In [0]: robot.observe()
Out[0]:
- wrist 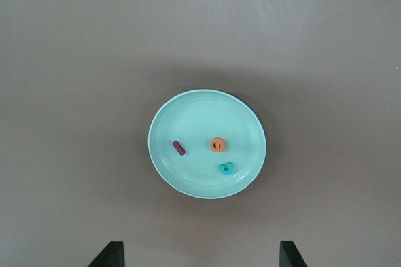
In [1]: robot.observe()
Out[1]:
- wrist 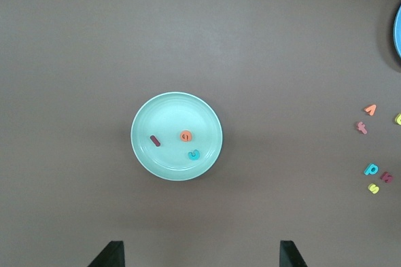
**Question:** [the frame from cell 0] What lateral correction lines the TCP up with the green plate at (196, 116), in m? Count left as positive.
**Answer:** 0.028

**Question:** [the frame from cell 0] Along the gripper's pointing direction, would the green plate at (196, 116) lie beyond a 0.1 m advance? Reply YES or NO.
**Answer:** YES.

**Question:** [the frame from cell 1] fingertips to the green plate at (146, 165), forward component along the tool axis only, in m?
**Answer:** 0.422

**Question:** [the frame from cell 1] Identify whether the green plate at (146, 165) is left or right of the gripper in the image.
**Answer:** left

